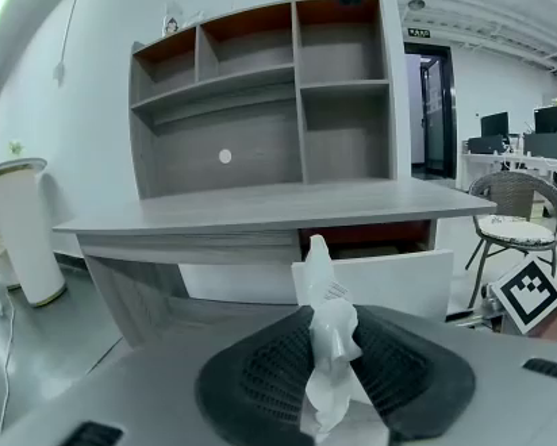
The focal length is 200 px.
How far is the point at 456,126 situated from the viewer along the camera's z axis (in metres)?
2.39

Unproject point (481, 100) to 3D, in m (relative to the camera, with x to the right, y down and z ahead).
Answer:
(3.505, -2.218, 2.052)

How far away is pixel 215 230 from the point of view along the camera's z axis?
291mm

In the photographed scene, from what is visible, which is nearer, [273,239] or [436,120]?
[273,239]

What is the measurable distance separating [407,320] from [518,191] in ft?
4.68

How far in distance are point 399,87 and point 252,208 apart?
623mm

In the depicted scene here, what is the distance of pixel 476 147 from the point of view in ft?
6.77

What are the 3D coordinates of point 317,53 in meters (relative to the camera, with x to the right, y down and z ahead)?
(0.096, -0.563, 0.539)

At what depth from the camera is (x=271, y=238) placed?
313 mm

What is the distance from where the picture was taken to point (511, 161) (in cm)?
138.0

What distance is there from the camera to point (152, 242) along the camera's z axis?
390 millimetres

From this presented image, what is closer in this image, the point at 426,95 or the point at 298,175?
the point at 298,175

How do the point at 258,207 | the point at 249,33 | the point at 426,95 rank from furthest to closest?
1. the point at 426,95
2. the point at 249,33
3. the point at 258,207

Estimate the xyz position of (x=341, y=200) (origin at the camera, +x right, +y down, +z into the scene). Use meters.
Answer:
(0.105, -0.038, 0.331)

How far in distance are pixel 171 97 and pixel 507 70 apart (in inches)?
206.98

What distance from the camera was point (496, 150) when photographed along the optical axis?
160.1 cm

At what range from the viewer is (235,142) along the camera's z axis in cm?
71.4

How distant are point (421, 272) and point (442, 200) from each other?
5.10 inches

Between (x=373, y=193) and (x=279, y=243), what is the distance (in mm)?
201

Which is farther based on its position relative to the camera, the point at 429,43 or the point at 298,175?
the point at 429,43

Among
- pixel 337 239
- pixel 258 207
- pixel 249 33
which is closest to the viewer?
pixel 337 239

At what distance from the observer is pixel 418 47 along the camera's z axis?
226.2 centimetres

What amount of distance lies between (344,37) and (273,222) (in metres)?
0.69
